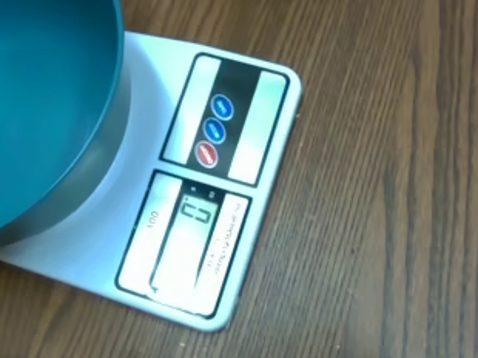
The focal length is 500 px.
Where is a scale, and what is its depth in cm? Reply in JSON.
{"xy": [151, 246], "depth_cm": 26.5}
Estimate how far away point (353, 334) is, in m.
0.25
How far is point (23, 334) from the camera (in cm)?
29.1
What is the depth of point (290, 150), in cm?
28.3
